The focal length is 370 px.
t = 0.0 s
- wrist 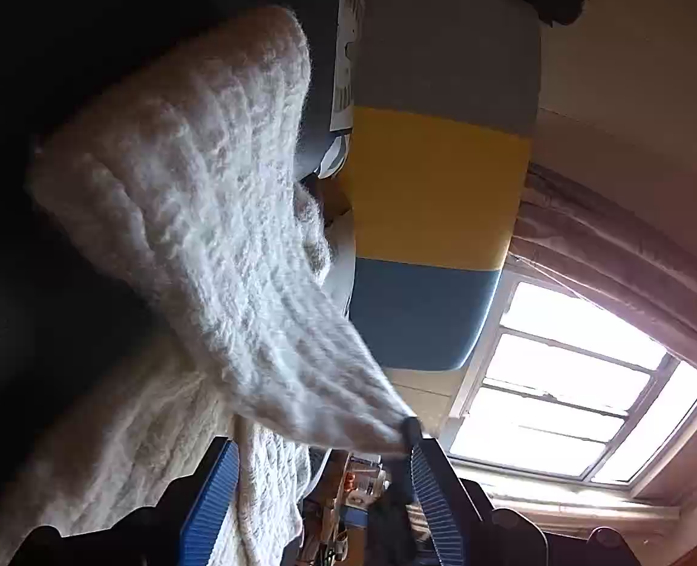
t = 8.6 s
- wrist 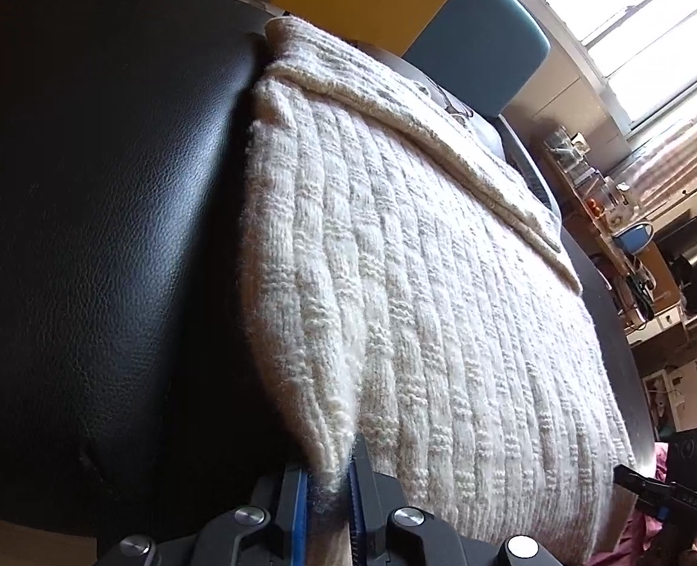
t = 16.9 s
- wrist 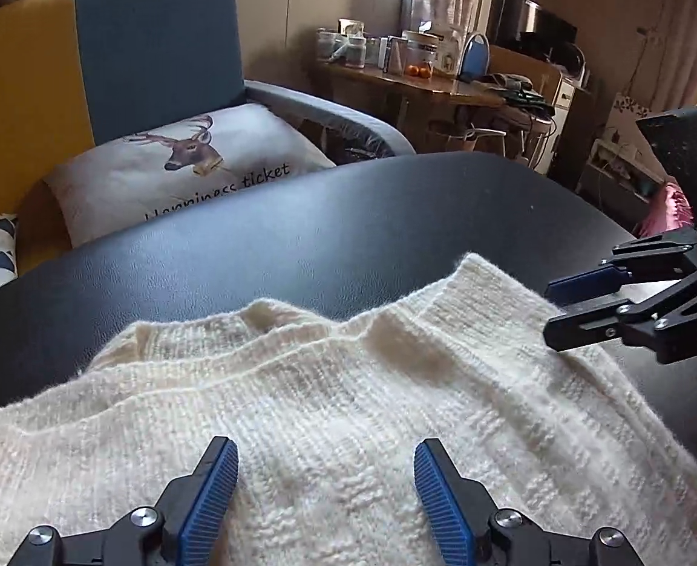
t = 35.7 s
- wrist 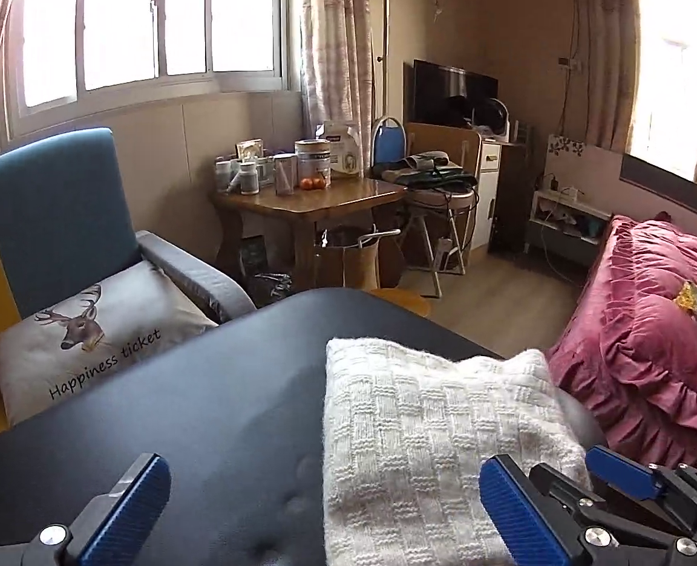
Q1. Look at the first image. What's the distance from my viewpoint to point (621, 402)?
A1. Its depth is about 138.3 cm.

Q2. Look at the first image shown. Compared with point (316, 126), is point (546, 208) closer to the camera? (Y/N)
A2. N

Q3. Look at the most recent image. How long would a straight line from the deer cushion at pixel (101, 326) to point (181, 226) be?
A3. Around 67.4 cm, point to point.

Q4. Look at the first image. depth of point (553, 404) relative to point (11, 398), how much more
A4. Close to 139.7 cm.

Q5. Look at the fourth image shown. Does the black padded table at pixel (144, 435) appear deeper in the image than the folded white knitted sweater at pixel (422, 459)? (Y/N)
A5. Y

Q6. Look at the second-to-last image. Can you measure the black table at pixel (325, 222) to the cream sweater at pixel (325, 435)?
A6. Best guess: 21.2 cm.

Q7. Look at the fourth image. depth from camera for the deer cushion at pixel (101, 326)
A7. The deer cushion at pixel (101, 326) sits about 65.1 cm away.

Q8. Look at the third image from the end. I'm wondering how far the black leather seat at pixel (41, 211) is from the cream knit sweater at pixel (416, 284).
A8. I get 17.8 cm.

